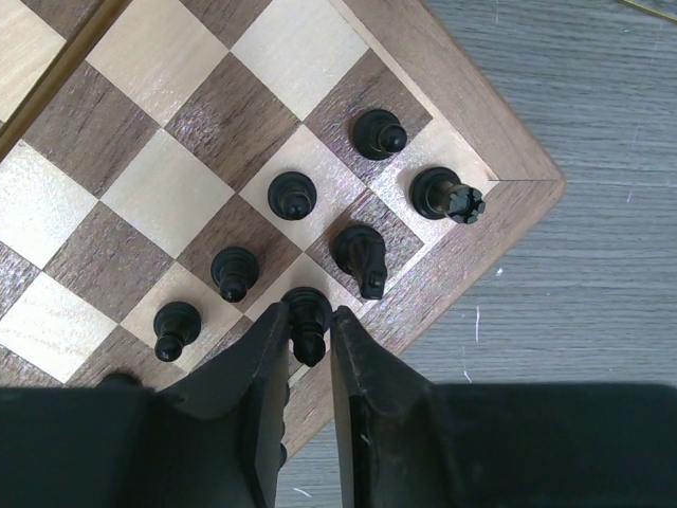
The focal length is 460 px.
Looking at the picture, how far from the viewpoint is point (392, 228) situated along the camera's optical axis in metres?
0.16

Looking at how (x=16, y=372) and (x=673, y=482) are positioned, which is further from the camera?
(x=16, y=372)

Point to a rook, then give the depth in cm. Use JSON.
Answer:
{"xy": [447, 195], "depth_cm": 13.4}

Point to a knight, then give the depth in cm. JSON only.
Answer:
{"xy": [362, 257], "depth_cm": 13.9}

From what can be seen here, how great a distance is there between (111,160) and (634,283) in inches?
8.67

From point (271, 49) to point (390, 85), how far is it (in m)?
0.04

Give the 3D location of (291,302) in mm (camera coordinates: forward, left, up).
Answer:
(155, 16, -16)

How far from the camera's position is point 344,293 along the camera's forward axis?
0.16 metres

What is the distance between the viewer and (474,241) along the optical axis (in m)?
0.17

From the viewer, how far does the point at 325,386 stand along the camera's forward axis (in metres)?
0.17

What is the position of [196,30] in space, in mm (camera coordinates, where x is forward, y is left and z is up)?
(131, 42, 65)

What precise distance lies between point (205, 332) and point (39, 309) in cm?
5.5

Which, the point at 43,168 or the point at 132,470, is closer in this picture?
the point at 132,470

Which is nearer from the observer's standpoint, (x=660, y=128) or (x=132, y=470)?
(x=132, y=470)

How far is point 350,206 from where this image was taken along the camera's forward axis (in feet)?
0.51

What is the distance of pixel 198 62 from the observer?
134mm

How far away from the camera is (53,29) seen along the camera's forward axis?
4.89 inches

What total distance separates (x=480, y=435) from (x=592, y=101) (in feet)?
0.63

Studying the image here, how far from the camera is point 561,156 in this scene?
189 mm
